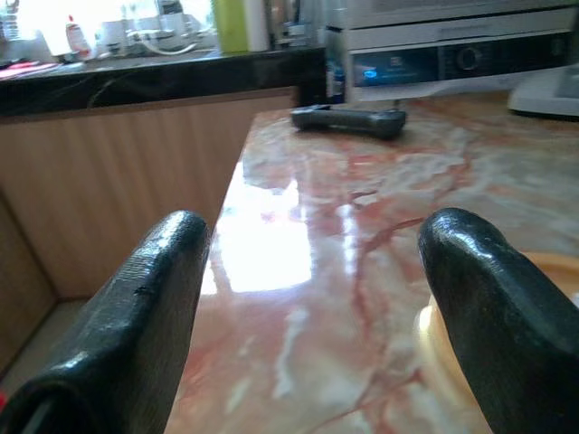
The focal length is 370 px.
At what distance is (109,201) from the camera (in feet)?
3.58

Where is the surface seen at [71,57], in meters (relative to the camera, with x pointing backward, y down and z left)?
(-1.190, -0.522, 0.724)

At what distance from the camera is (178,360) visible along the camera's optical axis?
0.256 ft

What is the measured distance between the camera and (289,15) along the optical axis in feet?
3.26

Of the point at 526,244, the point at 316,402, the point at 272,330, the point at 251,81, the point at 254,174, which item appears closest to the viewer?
the point at 316,402

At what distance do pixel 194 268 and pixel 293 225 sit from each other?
0.29 m

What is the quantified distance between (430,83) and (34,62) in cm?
121.6

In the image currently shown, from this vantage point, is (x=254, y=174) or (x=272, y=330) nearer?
(x=272, y=330)

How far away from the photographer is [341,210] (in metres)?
0.40

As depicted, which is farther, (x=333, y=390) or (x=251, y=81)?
(x=251, y=81)

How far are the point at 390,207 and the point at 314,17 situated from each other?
0.80 m

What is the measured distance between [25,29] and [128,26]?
1.078 ft

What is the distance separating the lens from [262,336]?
0.853ft

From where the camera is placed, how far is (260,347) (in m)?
0.25

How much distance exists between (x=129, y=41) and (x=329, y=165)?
100.8 centimetres

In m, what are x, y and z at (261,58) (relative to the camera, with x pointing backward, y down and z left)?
(-0.935, -0.406, 0.081)

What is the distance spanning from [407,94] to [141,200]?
0.79 metres

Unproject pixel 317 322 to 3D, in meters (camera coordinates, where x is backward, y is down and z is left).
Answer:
(-0.268, 0.077, -0.019)

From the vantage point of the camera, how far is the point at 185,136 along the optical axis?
101.4 cm

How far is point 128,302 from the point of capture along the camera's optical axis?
0.06 meters

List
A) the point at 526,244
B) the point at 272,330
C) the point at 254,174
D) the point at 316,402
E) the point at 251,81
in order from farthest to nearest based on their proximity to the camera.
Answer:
1. the point at 251,81
2. the point at 254,174
3. the point at 526,244
4. the point at 272,330
5. the point at 316,402

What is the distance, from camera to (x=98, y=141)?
39.48 inches
